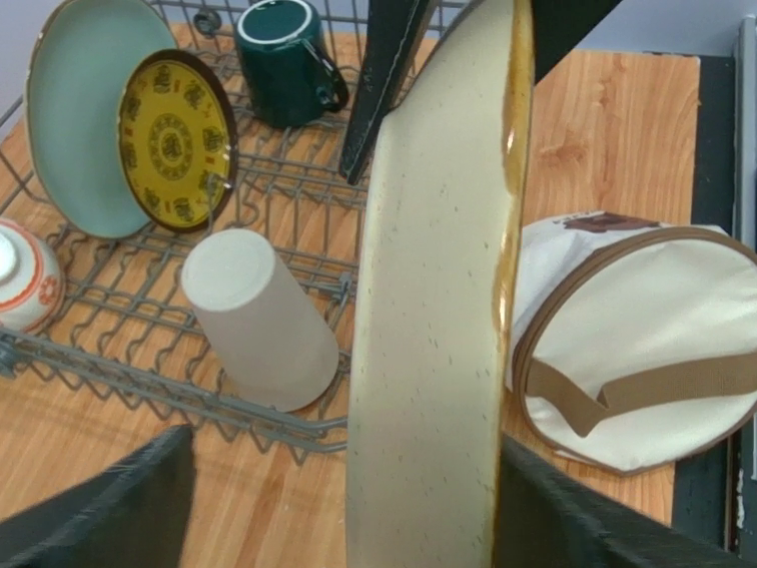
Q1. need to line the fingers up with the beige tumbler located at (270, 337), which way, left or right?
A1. left

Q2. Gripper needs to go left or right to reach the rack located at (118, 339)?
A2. left

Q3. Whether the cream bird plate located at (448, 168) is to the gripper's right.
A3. yes

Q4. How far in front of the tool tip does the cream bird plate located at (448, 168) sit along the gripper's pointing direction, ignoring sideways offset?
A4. 0.02 metres

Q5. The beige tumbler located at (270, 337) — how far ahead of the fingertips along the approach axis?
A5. 0.20 metres

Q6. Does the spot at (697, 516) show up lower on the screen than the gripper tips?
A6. yes

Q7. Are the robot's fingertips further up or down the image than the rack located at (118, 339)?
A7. down

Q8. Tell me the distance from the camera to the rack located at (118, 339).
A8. 0.55 metres

